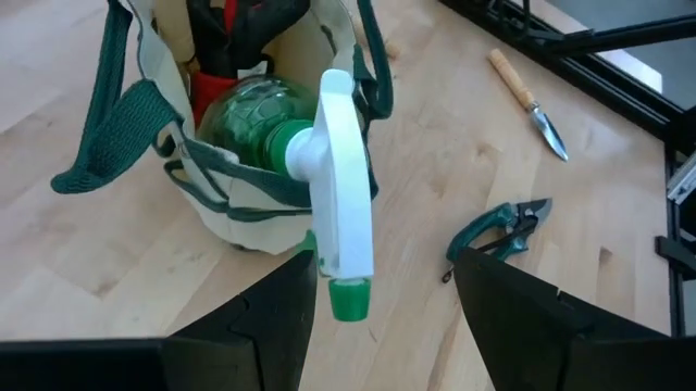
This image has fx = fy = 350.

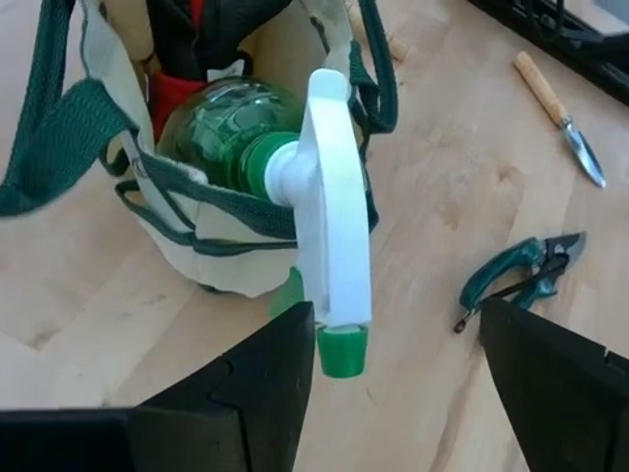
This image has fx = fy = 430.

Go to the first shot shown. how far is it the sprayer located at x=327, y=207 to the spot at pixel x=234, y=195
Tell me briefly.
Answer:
Estimated: 6.2 centimeters.
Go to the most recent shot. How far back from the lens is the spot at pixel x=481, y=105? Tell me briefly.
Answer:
41.3 centimeters or so.
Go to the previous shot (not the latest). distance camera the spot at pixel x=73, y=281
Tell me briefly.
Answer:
23.0 centimeters from the camera.
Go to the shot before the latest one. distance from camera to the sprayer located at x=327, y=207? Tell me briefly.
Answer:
The depth is 12.6 centimeters.
